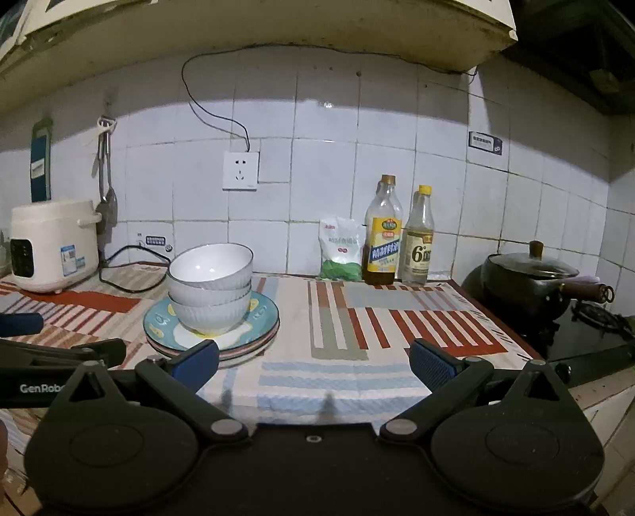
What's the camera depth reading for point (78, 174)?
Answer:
~62.7 cm
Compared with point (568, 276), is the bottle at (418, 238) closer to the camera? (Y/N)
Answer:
N
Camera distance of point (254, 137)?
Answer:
~63.9 cm
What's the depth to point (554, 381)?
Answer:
~6.5 cm
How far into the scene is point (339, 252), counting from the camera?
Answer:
~69.8 cm
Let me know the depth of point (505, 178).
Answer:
~68.1 cm
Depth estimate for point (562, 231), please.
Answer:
~73.3 cm
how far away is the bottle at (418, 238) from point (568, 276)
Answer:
~37.3 cm
